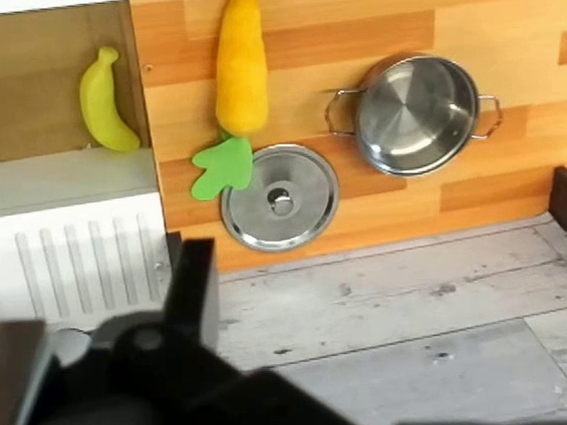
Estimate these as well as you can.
Calculate the distance from the surface at (547, 293) to the pot at (417, 115). (in inches) approx. 6.6 inches
Is the distance from the camera to the orange carrot-like toy at (242, 60) greater than the distance to the lid at (295, 224)? no
Is the gap between the camera and the pot at (417, 115) smaller than 14 inches? no
Is the separation between the surface at (105, 410) and the camera under 2 inches? no
Work out how far the surface at (513, 180) is from the camera's viewpoint. (in inches) approx. 25.0 inches
Where along the depth axis is the surface at (351, 325), counting from the camera? (in inches) approx. 21.9 inches
Checking: how far is the surface at (402, 325) from my camera right now? (in inches) approx. 21.6 inches
Which is farther out, the surface at (518, 85) or the surface at (239, 16)? the surface at (518, 85)
